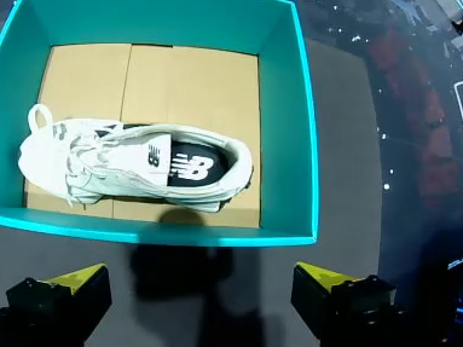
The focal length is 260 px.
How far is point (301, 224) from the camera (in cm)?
25.1
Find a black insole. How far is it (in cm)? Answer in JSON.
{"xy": [200, 165], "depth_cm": 30.6}
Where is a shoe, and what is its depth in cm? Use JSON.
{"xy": [84, 161], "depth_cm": 24.7}
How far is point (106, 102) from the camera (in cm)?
34.8
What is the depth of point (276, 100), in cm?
32.5
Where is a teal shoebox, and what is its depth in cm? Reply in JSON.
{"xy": [116, 10], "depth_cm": 28.4}
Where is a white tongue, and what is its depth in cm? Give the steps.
Location: (145, 155)
Endpoints: (109, 157), (170, 160)
Span in pixels = √((170 - 109)² + (160 - 157)²) = 61 px
True span ≈ 6.3 cm
Depth = focal length · true span / span in pixels = 260 · 6.3 / 61 = 26.9 cm
